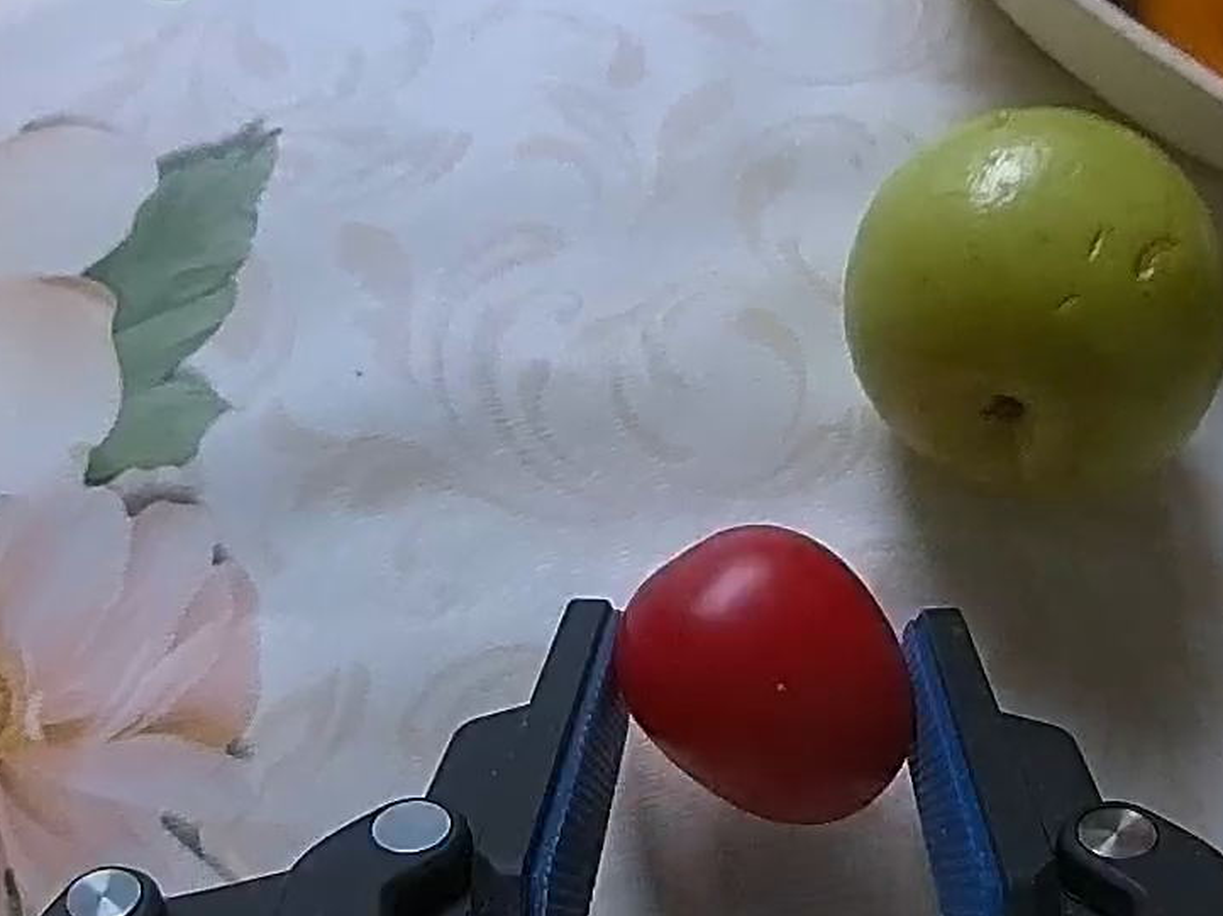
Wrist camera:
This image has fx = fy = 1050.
Q: If the green apple were pushed directly away from the small red tomato seen at (x=769, y=669), would it move to the left or right in the image?
A: right
Q: Hit the green apple from its right side, as seen in the image: would it move toward the picture's middle?
A: yes
